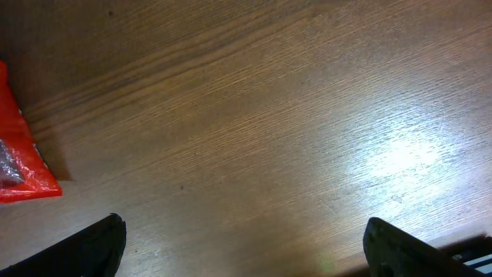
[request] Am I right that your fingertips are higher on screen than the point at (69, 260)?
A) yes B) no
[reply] A)
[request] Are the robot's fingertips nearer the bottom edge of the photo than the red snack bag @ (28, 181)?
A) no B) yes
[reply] B)
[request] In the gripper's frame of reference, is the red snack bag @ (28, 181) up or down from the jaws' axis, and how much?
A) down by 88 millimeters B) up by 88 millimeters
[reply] A)
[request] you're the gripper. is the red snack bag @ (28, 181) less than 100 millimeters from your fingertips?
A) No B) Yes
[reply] A)
